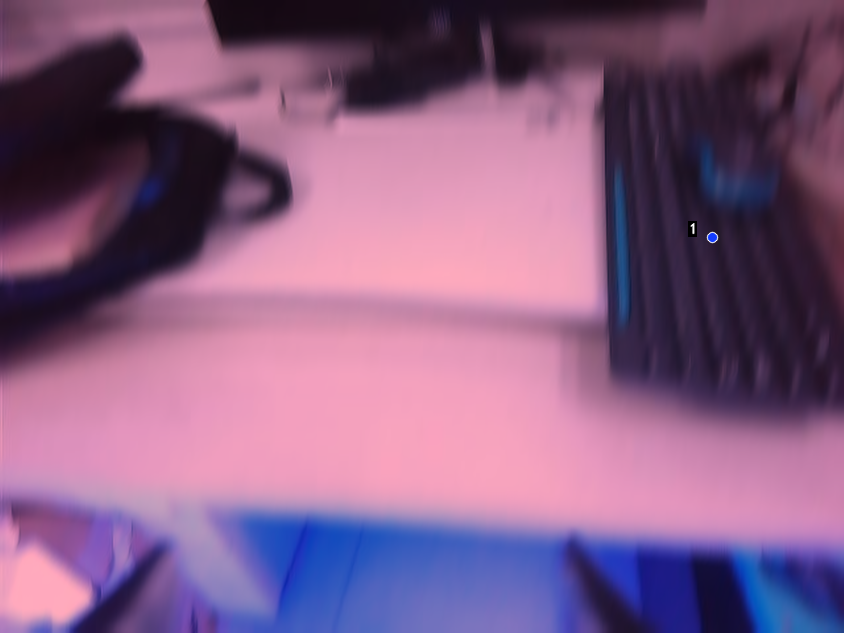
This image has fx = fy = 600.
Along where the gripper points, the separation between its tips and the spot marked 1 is 32.6 cm.
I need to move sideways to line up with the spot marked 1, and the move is 19.9 cm to the right.
